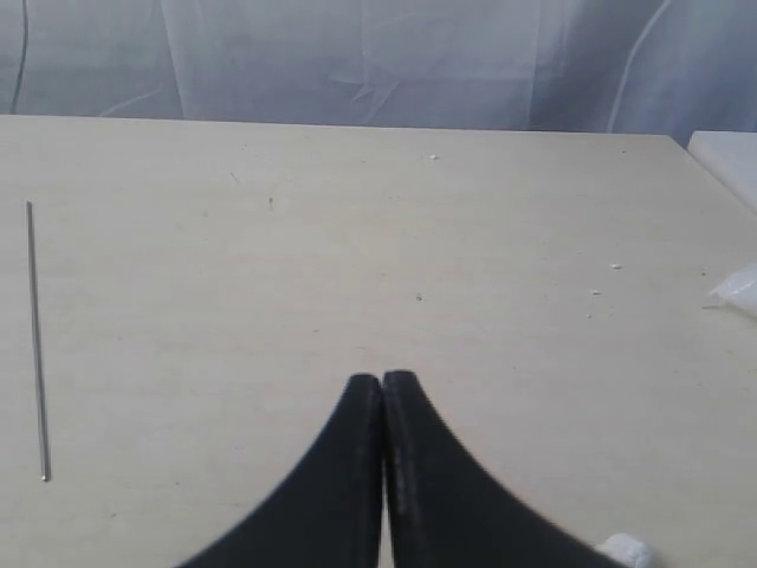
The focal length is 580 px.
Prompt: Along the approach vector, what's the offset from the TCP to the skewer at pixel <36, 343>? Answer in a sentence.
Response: The gripper's remaining advance to be level with the skewer at pixel <36, 343> is 225 mm.

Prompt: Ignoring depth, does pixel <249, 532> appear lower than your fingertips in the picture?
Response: Yes.

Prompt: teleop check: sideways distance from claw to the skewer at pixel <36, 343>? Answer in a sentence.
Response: The side-to-side move that centers the gripper on the skewer at pixel <36, 343> is 210 mm left.

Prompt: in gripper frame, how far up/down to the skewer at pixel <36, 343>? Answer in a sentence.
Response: The gripper's vertical error to the skewer at pixel <36, 343>, expressed in its own frame, is 102 mm down.

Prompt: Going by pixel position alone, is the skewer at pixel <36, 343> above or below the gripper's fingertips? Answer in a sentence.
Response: The skewer at pixel <36, 343> appears above the gripper's fingertips in the picture.

